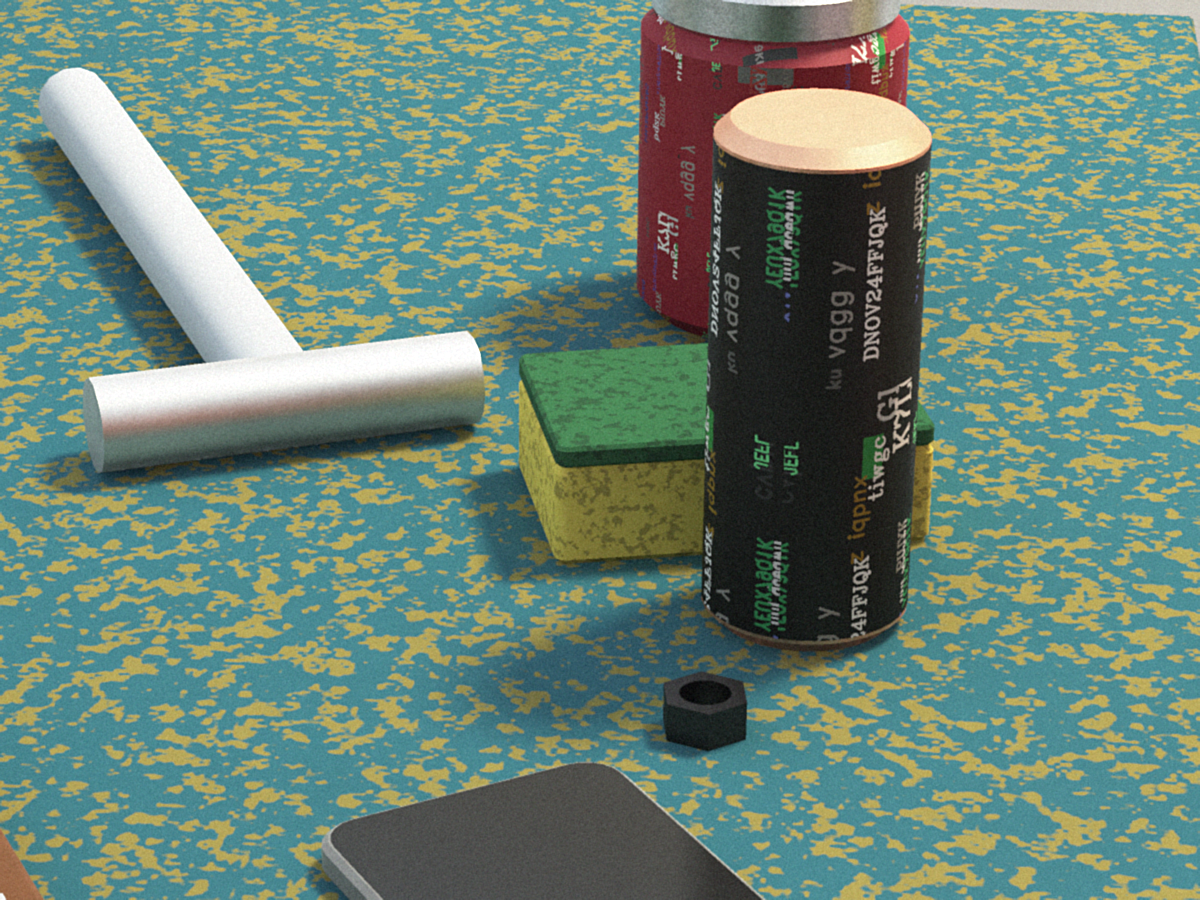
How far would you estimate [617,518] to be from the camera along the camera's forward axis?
3.119 ft

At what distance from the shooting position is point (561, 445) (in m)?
0.94

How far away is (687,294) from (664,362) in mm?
102

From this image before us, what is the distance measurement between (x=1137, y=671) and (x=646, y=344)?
24.3cm

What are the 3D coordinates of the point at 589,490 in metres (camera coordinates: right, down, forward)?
(-0.003, 0.011, 0.946)

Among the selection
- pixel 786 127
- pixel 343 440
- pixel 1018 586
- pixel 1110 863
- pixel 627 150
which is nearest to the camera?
pixel 1110 863

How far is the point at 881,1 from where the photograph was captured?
106.5 cm

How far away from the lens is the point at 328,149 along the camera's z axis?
1256 mm

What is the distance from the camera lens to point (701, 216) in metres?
1.08

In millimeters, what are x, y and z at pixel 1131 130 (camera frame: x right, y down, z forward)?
(189, -114, 1285)

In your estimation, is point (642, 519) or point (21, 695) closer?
point (21, 695)

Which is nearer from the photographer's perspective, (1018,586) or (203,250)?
(1018,586)

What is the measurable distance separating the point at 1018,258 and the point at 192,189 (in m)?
0.28

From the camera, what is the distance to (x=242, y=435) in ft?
3.30

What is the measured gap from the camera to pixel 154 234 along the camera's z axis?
111.6 centimetres

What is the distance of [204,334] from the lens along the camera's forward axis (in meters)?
1.05

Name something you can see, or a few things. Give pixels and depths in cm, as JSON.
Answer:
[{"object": "nut", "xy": [704, 711], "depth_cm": 86.0}]

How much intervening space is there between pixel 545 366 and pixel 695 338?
0.12 meters
